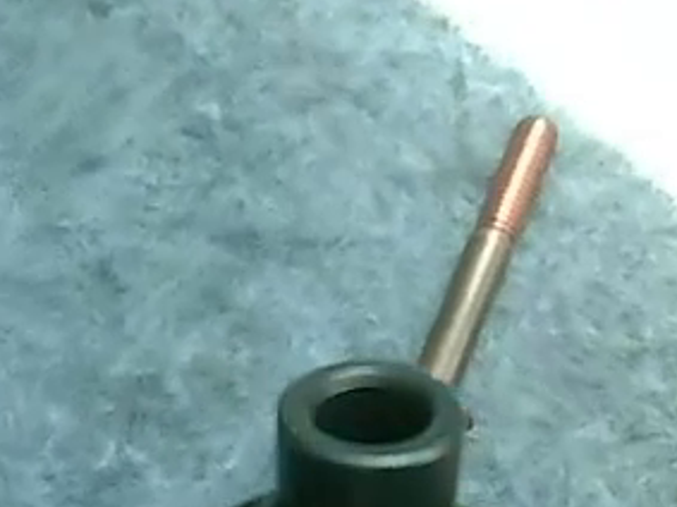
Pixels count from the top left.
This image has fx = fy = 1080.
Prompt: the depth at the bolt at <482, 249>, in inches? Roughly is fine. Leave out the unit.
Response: 9

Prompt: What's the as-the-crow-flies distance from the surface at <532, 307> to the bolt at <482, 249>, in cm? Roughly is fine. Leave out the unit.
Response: 2

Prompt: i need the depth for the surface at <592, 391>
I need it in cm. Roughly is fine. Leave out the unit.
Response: 22

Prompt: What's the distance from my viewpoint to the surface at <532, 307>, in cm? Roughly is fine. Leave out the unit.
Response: 22

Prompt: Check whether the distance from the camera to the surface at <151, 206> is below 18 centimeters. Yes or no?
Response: No

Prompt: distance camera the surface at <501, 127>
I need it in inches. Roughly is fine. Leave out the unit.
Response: 9

